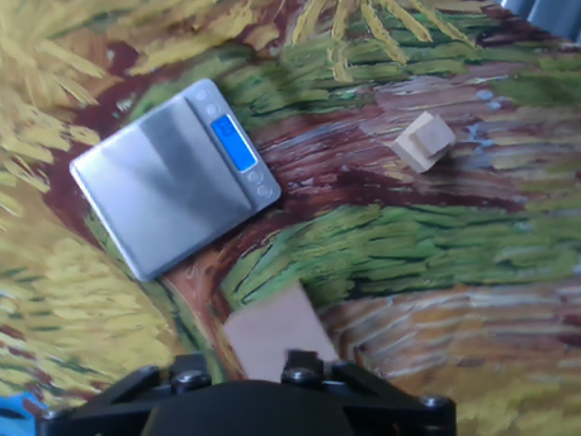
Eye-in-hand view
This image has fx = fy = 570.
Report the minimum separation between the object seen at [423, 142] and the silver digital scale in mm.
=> approx. 85 millimeters
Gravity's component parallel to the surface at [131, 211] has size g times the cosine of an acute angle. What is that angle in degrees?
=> approx. 90°
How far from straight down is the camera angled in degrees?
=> approx. 0°
